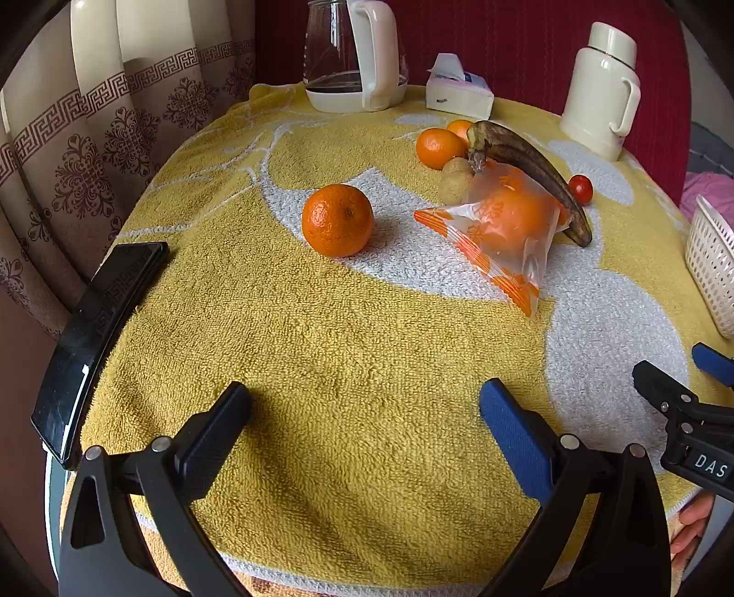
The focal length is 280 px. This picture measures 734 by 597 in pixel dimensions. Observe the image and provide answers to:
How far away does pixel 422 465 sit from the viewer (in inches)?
3.62

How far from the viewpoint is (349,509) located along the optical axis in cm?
8.2

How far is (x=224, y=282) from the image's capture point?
15.1 cm

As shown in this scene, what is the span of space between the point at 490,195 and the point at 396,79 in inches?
9.48

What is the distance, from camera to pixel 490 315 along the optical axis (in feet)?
0.437

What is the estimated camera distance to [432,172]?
0.700 feet

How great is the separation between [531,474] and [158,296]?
0.201 metres

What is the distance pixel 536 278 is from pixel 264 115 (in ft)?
1.322

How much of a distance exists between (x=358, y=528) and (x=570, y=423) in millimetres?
102

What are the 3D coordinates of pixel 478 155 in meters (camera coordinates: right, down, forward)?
(0.061, -0.079, 0.128)

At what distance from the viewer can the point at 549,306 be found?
135 mm

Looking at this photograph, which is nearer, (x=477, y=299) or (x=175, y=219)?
(x=477, y=299)

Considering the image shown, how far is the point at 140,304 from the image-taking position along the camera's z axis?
0.137m

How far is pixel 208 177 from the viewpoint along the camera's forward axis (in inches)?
8.94

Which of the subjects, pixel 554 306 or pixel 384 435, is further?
pixel 554 306

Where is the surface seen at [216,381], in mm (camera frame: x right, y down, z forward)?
(-67, 35, 112)

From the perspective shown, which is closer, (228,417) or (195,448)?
(195,448)
